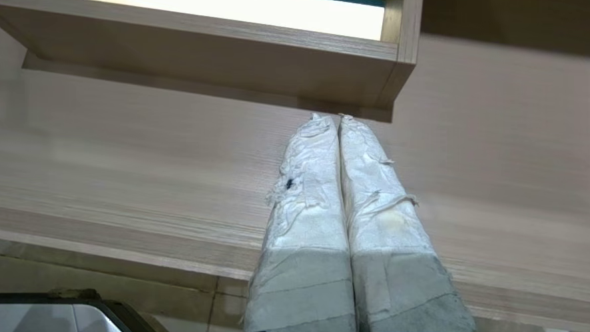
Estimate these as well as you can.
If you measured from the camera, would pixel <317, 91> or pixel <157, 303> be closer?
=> pixel <317, 91>
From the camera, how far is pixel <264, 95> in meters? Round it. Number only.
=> 0.50
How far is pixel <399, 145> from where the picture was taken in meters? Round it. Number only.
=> 0.50
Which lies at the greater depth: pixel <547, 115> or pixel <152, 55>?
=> pixel <547, 115>
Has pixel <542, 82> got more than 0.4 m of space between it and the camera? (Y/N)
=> Y
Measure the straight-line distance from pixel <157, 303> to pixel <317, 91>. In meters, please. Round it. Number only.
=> 0.44
